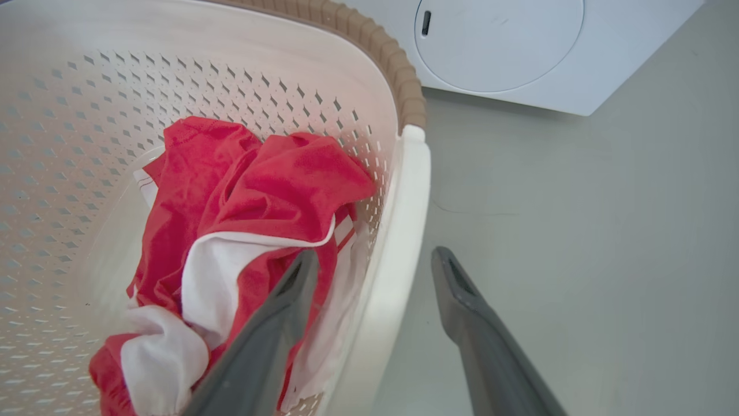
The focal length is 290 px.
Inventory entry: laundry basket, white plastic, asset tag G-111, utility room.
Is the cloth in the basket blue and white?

No, the cloth is red and white.

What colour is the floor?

Greyish green

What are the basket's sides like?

They are perforated with rows of small slots.

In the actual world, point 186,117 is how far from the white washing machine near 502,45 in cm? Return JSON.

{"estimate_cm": 21.4}

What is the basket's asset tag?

G-111

